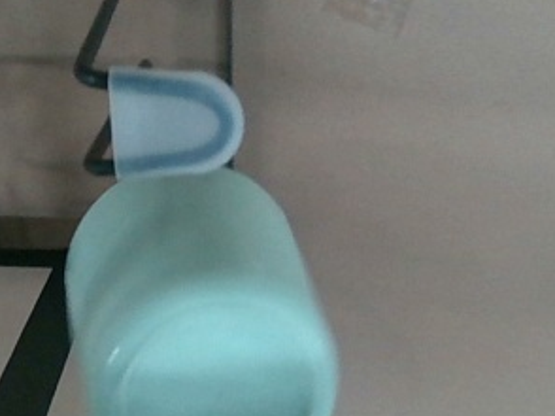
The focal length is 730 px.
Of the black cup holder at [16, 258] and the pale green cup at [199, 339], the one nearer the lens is the pale green cup.
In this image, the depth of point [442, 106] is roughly 12 inches.
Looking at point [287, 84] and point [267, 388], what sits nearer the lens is point [267, 388].
